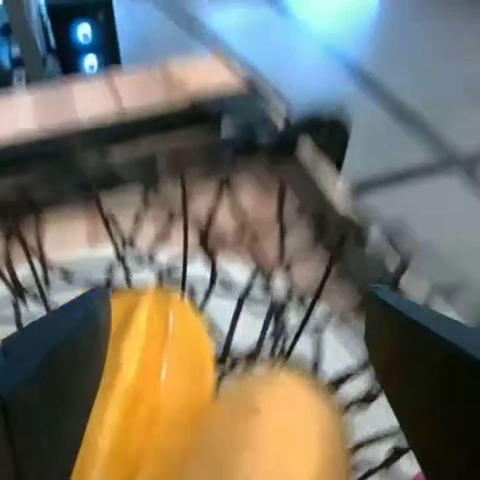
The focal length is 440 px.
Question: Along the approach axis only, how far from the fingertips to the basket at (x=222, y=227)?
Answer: Ignoring sideways offset, the basket at (x=222, y=227) is ahead of the fingertips along the approach axis by 7.9 in.

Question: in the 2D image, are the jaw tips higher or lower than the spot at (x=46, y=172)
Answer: In the 2D image, the jaw tips appear lower than the spot at (x=46, y=172).

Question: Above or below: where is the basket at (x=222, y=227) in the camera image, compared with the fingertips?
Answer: The basket at (x=222, y=227) appears above the fingertips in the camera image.

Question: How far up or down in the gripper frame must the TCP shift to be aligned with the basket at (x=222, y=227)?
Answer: The gripper's vertical error to the basket at (x=222, y=227), expressed in its own frame, is 1.8 in down.

